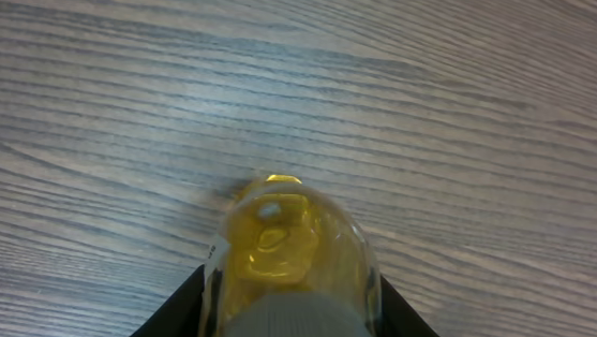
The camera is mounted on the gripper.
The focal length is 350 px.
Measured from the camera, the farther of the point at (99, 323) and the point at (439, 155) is the point at (439, 155).
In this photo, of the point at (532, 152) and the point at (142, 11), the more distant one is the point at (532, 152).
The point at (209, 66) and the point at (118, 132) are 0.071 m apart.
